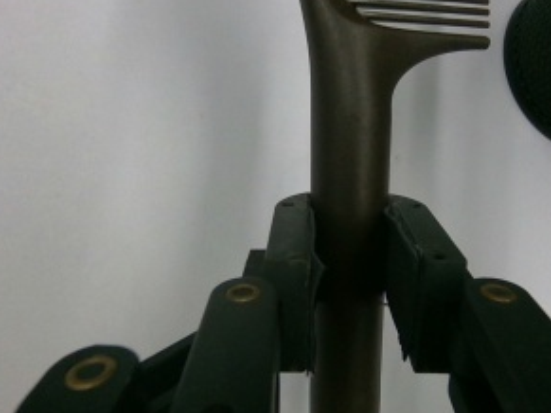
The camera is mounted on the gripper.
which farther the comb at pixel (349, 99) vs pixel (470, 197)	pixel (470, 197)
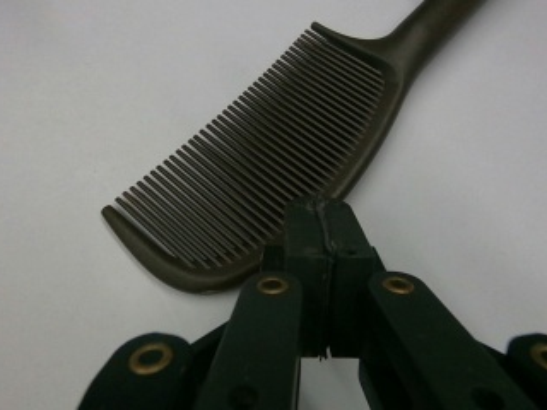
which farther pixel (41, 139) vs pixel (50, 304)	pixel (41, 139)
